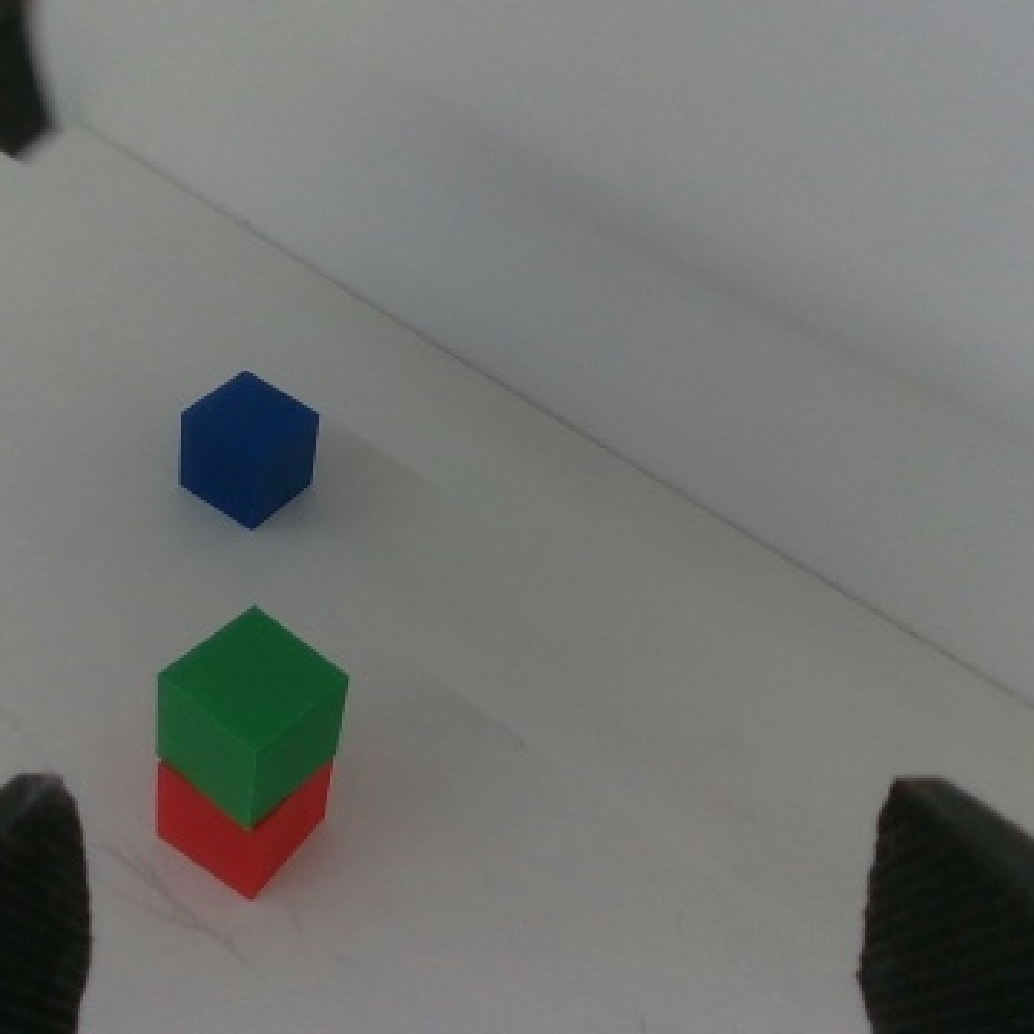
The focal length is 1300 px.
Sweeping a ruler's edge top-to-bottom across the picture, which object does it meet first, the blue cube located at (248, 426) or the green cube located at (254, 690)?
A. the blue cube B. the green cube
A. the blue cube

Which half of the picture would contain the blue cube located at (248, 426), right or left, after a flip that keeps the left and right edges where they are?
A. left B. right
A. left

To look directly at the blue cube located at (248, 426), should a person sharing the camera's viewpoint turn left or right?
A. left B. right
A. left

